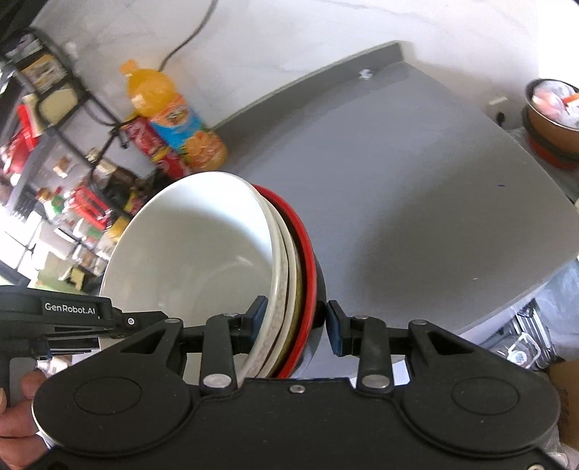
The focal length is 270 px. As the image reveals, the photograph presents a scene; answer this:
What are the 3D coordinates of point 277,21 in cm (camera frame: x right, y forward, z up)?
(-3.8, 38.5, 41.0)

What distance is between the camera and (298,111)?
508 mm

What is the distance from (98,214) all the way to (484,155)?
2.055 ft

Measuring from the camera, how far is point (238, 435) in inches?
1.56

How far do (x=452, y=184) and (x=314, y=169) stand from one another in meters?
0.199

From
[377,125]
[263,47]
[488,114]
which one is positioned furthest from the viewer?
[488,114]

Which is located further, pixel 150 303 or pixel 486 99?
pixel 486 99

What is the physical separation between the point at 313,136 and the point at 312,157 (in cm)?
5.8

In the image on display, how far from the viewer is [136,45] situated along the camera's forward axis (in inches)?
13.65

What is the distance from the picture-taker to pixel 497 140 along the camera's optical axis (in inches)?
10.66

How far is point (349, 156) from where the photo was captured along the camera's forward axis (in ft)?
1.223

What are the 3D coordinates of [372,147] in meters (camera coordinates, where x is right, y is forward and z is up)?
(0.108, 0.362, 0.130)

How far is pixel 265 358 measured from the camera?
95 mm

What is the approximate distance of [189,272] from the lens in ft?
0.636

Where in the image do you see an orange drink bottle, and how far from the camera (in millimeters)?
[173,119], 414 millimeters

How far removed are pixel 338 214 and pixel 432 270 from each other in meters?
0.134

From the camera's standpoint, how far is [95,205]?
39.3 centimetres

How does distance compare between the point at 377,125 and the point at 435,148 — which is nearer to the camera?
the point at 435,148
